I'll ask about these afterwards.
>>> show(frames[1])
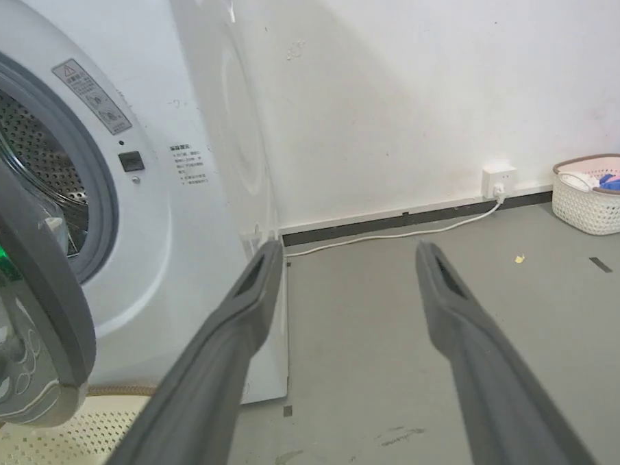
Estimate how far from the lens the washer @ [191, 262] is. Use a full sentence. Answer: The distance between the lens and the washer @ [191, 262] is 17.7 inches.
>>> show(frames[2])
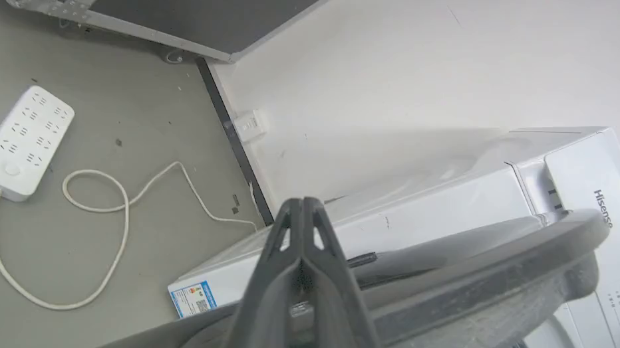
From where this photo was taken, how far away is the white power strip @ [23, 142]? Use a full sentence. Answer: The estimated depth of the white power strip @ [23, 142] from the camera is 22.9 inches.
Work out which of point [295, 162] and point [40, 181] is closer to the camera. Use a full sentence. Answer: Weighing point [295, 162] against point [40, 181] for camera distance, the nearer is point [40, 181].
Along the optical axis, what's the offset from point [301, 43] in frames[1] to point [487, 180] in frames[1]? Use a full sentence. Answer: Relative to the camera, point [487, 180] in frames[1] is deeper than point [301, 43] in frames[1] by 7.0 inches.
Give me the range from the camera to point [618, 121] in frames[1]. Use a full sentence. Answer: Looking through the camera, point [618, 121] in frames[1] is about 36.3 inches away.
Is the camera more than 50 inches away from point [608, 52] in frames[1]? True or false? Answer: False.
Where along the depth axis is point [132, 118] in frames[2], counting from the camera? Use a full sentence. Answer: Measured from the camera, point [132, 118] in frames[2] is 34.6 inches away.
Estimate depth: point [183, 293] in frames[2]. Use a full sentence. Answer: Point [183, 293] in frames[2] lies at roughly 28.0 inches from the camera.
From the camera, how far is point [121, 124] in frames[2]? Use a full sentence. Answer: The camera is separated from point [121, 124] in frames[2] by 33.0 inches.
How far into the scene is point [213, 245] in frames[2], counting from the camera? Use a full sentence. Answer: Measured from the camera, point [213, 245] in frames[2] is 37.6 inches away.
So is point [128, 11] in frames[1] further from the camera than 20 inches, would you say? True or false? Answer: False.
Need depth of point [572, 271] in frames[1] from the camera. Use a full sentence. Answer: Point [572, 271] in frames[1] has a depth from the camera of 30.6 inches.
